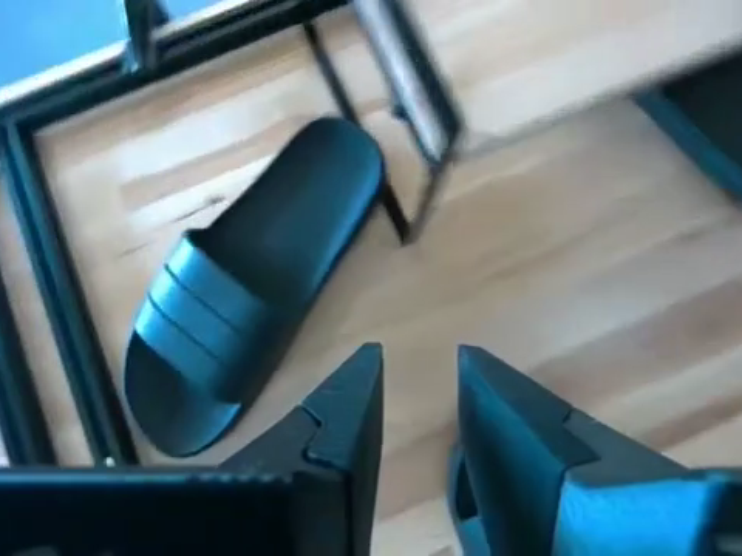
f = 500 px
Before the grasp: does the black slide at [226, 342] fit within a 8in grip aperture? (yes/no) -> Yes.
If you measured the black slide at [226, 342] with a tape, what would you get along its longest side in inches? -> 10.2in.
